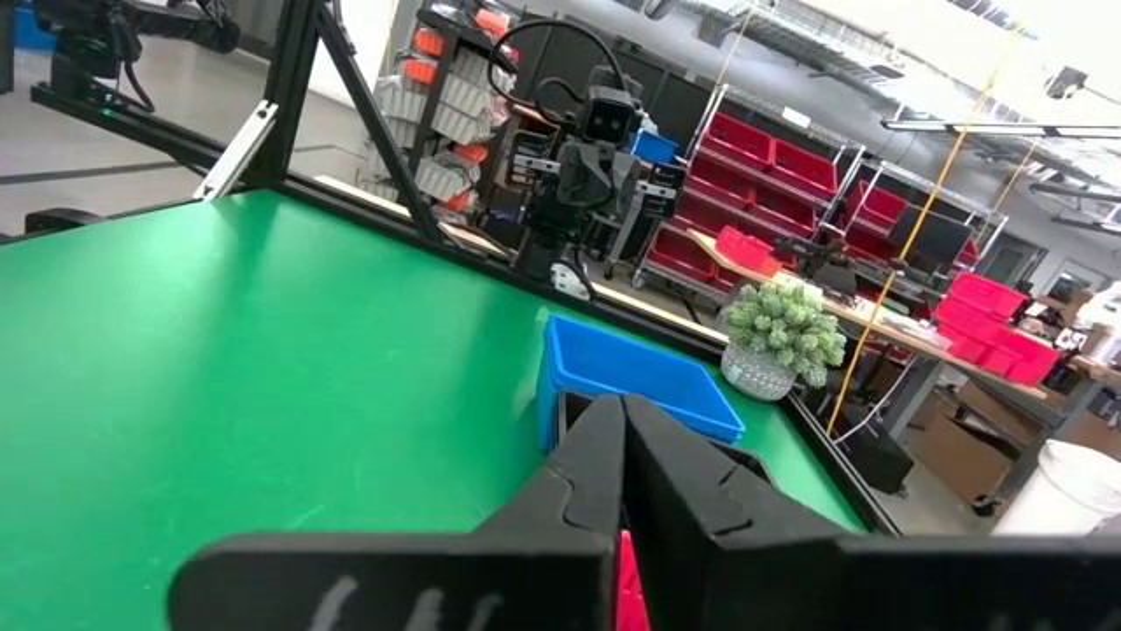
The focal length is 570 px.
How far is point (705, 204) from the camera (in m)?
4.33
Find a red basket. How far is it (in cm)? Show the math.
Position in the image: (803, 169)
Endpoints: (775, 158), (837, 183)
Apparent size = √((837 - 775)² + (183 - 158)²) = 67 px
True size ≈ 50.9 cm
Depth = focal length × true size / apparent size = 570 × 50.9 / 67 = 433.0 cm
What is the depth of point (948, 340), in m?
2.60
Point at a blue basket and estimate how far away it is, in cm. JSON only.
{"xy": [598, 361], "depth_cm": 49.3}
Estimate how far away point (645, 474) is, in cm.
8.3
